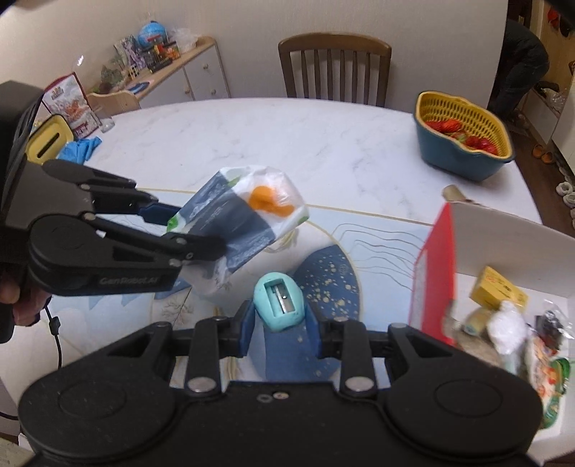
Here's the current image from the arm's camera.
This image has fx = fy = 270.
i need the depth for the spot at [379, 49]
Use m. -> About 0.778 meters.
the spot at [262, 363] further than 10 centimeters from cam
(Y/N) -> Y.
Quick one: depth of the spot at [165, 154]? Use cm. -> About 47.9 centimeters.
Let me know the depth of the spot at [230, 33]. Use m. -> About 0.923 meters.
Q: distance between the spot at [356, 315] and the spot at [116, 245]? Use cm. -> About 23.5 centimeters.
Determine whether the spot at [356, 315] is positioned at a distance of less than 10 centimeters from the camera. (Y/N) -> N.
